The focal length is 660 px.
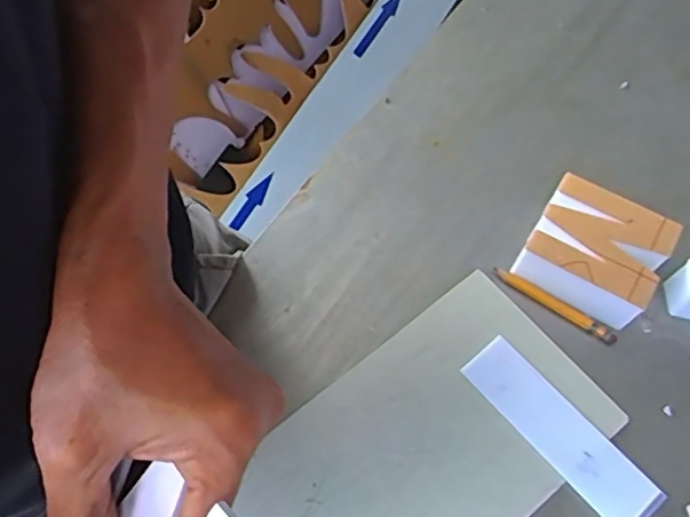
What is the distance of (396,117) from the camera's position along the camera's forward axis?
1.780ft

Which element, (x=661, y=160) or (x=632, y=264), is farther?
(x=661, y=160)

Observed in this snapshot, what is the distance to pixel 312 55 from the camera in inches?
57.79

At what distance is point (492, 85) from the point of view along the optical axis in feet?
1.836

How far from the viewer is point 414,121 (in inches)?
21.32

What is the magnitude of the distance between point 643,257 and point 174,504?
13.56 inches

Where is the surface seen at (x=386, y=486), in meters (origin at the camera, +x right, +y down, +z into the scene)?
(0.025, 0.141, 0.411)

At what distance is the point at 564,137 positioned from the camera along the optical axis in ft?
1.744

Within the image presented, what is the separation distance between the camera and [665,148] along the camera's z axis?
0.532 m

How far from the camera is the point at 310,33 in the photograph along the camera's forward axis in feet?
4.835

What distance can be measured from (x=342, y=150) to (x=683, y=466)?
12.57 inches

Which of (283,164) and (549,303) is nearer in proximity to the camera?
(549,303)

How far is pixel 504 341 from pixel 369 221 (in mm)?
132

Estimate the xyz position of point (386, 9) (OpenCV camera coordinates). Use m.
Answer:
(0.095, -0.581, 1.551)

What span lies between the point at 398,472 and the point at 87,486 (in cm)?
22.9

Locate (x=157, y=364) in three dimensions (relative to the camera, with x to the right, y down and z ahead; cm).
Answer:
(-6.6, 3.7, 23.0)

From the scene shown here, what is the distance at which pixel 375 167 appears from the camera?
523 mm

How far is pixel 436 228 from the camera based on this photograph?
1.645ft

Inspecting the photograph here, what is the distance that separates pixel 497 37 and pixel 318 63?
0.936m

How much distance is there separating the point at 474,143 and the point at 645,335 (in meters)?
0.190

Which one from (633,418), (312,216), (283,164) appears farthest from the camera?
(283,164)

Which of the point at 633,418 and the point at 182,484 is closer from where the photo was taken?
the point at 182,484

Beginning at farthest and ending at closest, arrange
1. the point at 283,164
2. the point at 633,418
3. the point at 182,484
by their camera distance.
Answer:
the point at 283,164, the point at 633,418, the point at 182,484
